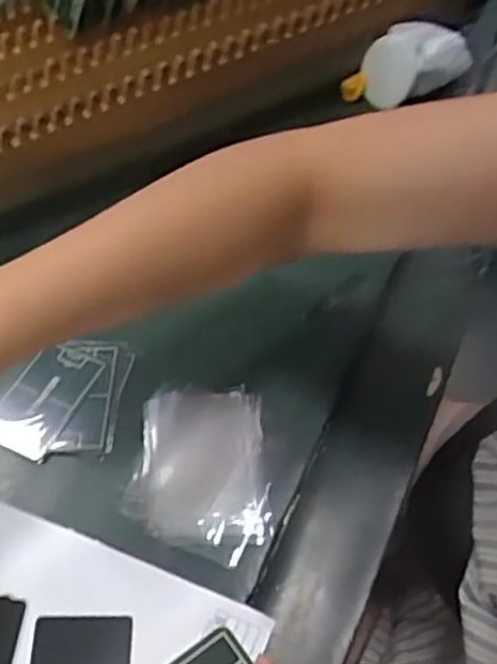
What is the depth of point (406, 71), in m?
0.566
